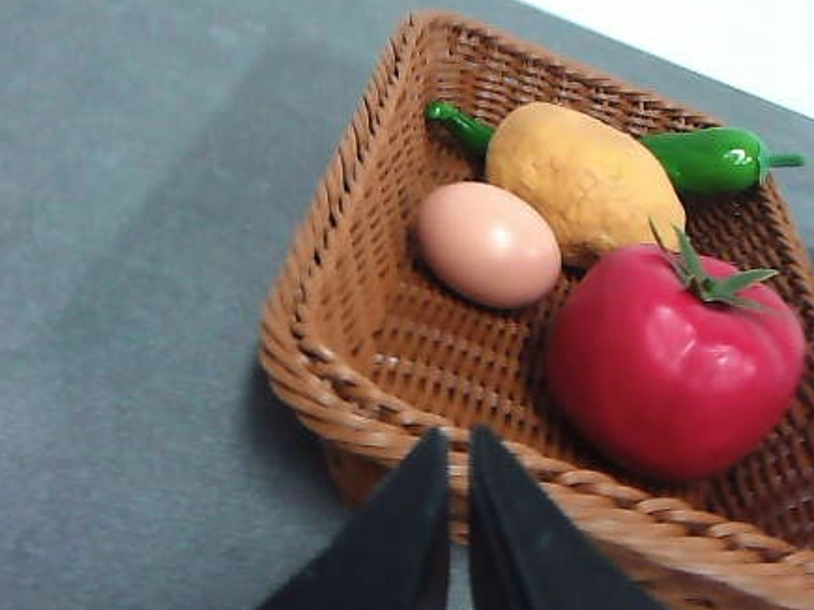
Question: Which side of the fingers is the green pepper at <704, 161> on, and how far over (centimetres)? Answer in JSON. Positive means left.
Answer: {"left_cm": -11.4}

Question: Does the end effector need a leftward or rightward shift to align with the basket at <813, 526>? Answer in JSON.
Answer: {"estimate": "right"}

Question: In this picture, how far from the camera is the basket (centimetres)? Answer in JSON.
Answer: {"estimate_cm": 26.2}

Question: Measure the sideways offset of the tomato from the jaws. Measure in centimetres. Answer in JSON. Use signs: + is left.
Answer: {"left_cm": -6.3}

